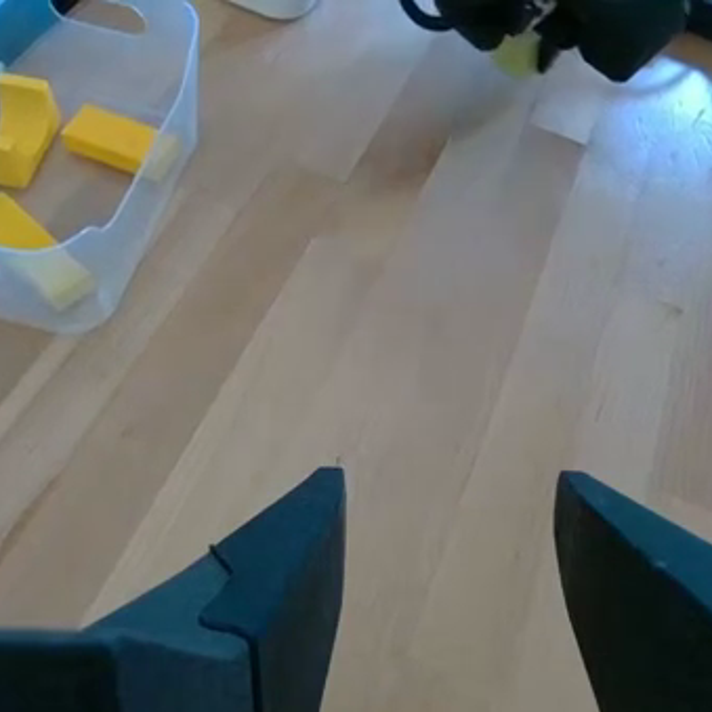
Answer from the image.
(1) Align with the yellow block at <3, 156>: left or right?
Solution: left
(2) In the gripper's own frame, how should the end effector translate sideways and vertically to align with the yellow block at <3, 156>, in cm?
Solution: left by 23.0, up by 4.7
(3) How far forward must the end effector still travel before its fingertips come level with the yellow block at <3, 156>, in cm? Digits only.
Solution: 30.4
